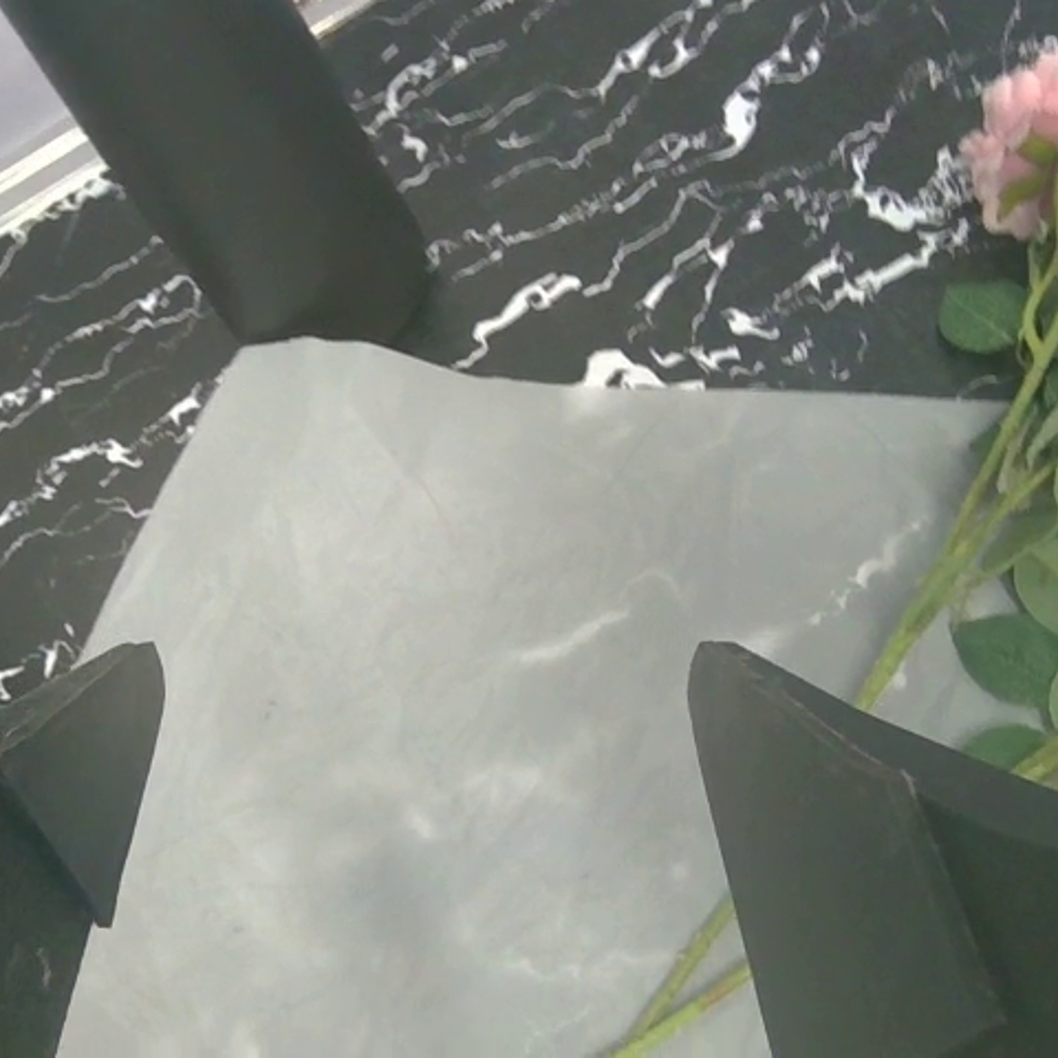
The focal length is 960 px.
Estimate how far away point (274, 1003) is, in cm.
36.2
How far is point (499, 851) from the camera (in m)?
0.361
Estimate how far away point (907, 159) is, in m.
0.402
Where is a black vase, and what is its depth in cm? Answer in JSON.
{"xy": [190, 78], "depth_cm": 28.6}
